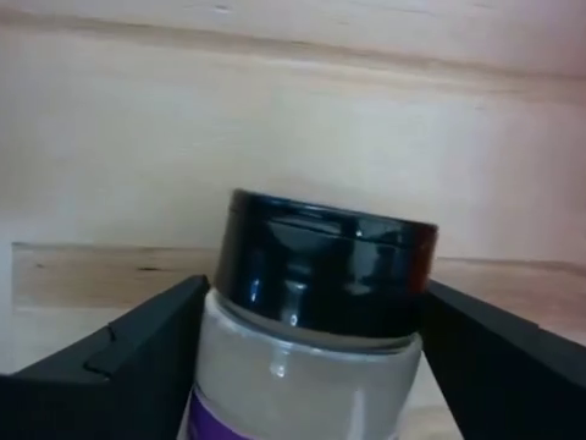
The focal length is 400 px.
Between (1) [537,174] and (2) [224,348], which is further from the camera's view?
(1) [537,174]

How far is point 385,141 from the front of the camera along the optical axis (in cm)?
10.8

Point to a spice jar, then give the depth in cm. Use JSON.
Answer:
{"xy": [309, 355], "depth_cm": 7.8}

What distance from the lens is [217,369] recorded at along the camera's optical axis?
0.081 meters

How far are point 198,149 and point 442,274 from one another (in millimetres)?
76

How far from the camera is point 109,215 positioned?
10.0cm

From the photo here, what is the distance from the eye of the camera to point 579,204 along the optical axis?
11.7cm

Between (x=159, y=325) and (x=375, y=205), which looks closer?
(x=159, y=325)

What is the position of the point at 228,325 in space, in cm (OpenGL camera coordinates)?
(-1.3, -2.2, -8.1)

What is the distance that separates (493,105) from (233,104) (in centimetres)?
7.1

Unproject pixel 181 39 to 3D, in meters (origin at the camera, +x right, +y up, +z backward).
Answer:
(-0.028, 0.046, -0.099)

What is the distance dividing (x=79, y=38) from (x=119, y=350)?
0.078 meters

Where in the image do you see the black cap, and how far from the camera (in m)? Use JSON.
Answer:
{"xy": [322, 269], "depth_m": 0.078}

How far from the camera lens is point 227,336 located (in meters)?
0.080

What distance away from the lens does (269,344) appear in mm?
79

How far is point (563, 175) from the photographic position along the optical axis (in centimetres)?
11.5

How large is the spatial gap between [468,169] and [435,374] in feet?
0.182

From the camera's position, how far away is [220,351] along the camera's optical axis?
0.266ft
